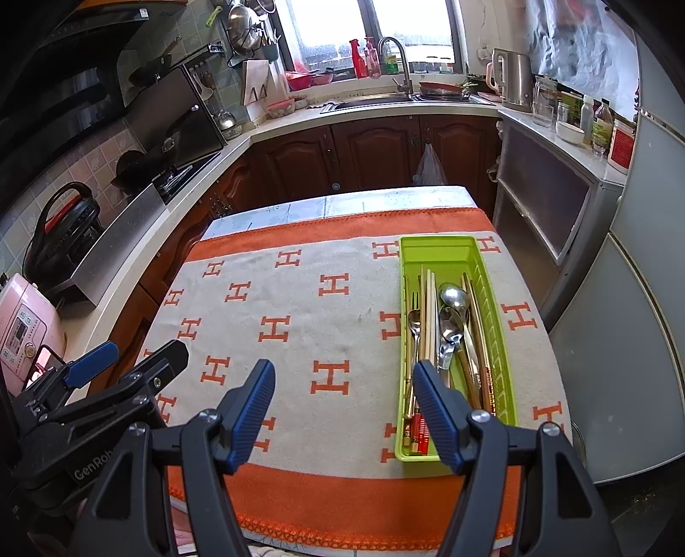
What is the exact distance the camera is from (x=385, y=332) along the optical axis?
33.0cm

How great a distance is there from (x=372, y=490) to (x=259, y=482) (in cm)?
12.6

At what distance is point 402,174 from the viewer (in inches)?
41.36

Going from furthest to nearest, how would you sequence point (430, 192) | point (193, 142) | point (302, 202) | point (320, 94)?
1. point (320, 94)
2. point (193, 142)
3. point (302, 202)
4. point (430, 192)

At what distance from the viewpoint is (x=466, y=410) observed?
82mm

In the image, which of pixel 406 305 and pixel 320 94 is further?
pixel 320 94

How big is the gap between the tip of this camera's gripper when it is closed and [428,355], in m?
0.180

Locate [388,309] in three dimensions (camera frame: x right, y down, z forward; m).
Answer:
(0.061, 0.019, 0.352)

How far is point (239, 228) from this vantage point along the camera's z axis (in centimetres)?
58.6

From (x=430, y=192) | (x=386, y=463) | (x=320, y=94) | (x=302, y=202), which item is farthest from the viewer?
(x=320, y=94)

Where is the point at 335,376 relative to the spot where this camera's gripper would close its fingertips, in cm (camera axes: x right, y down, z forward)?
(-1.1, 6.1, 17.5)

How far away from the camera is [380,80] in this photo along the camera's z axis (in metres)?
1.101

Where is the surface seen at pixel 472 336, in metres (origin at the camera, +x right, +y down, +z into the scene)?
(0.159, 0.051, 0.294)

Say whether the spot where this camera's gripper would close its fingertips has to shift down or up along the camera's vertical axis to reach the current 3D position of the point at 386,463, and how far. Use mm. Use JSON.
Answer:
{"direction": "down", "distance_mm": 136}

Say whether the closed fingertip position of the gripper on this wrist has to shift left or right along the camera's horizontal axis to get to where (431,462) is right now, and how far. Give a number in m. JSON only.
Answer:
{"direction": "right", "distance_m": 0.088}

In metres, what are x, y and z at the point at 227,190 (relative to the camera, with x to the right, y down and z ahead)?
(-0.413, -0.374, 0.818)

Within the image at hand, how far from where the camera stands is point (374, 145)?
3.146 ft

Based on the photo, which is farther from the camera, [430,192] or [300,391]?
[430,192]

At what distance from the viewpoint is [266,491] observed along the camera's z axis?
22.1cm

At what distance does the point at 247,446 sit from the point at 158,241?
0.610 meters

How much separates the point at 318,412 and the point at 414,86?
157.7 cm

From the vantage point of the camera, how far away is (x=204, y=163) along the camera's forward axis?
790mm

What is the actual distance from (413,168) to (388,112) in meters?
0.280

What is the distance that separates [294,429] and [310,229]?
1.220 feet

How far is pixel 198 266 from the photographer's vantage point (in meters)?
0.514

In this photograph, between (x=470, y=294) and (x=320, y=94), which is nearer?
(x=470, y=294)

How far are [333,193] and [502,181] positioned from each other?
773 mm
